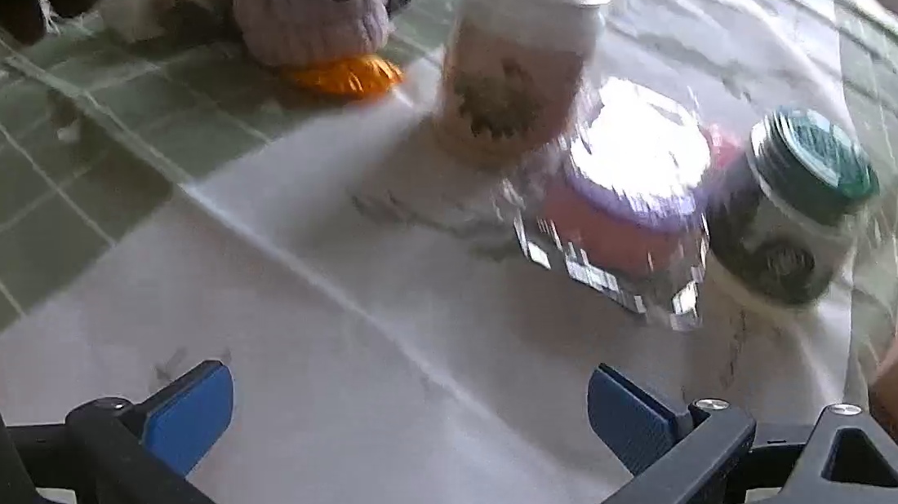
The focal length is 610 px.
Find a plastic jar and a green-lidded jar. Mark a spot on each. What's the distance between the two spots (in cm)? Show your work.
Plastic jar: pixel (531, 11), depth ≈ 24.9 cm
Green-lidded jar: pixel (786, 206), depth ≈ 23.1 cm
Difference in the image plane ≈ 14.1 cm
Depth difference = 24.9 - 23.1 = 1.8 cm
Distance = √(difference in the image plane² + depth difference²) = √(14.1² + 1.8²) = 14.2 cm
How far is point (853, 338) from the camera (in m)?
0.248
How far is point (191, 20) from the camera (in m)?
0.338
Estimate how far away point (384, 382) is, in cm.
21.1
